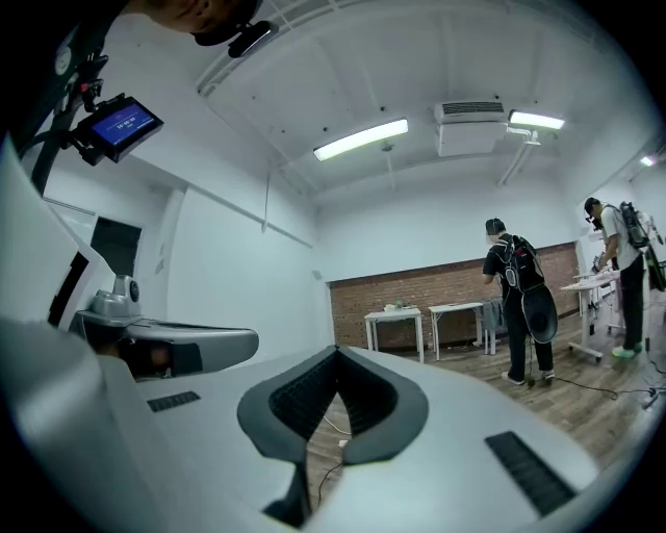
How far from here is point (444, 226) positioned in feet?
7.691

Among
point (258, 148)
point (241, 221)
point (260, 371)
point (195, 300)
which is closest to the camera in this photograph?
point (260, 371)

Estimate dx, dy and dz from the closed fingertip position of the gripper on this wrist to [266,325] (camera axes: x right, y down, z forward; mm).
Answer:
(-865, 640, 1654)

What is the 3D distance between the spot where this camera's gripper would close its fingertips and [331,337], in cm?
304.6

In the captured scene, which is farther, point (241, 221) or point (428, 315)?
point (428, 315)

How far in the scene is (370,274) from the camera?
272.7 centimetres

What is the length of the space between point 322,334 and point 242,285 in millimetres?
1787

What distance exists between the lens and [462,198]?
2263mm

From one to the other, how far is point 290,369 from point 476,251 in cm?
305.2

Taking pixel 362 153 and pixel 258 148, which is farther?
pixel 362 153

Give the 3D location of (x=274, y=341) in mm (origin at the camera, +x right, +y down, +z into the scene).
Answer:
(-814, 931, 1807)

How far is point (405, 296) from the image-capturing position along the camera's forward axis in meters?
2.564

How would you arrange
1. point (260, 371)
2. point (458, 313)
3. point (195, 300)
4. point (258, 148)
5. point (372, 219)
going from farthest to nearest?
point (372, 219)
point (458, 313)
point (258, 148)
point (195, 300)
point (260, 371)

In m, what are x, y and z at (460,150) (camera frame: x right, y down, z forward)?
(1.642, -1.593, 1.490)

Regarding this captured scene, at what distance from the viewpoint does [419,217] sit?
2.538 metres

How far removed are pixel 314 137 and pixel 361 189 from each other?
51.98 inches

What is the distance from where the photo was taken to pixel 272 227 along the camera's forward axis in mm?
2093

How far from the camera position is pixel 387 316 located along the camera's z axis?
2068 mm

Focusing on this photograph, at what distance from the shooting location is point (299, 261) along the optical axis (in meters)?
2.580

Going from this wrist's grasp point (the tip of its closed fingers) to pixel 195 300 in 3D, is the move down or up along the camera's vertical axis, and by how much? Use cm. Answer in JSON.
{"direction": "down", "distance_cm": 22.4}

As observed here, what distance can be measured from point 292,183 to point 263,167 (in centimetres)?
67.5

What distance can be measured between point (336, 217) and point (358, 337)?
2428 mm

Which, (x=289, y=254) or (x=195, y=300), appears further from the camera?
(x=289, y=254)

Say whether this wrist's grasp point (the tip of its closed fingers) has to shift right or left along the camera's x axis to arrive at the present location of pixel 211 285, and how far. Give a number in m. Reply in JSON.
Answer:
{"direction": "left", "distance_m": 1.185}

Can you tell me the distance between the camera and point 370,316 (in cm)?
217.1

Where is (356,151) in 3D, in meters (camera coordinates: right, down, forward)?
(0.288, -1.880, 2.172)

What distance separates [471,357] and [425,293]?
1227 mm
